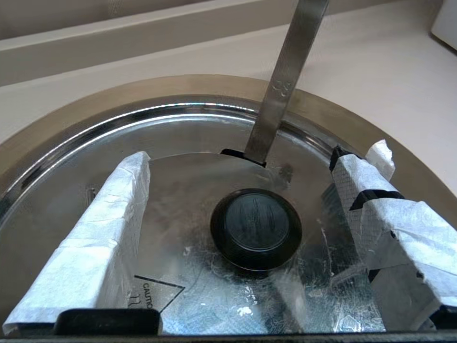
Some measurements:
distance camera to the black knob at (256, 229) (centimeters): 14.9
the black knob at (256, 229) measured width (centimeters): 4.4
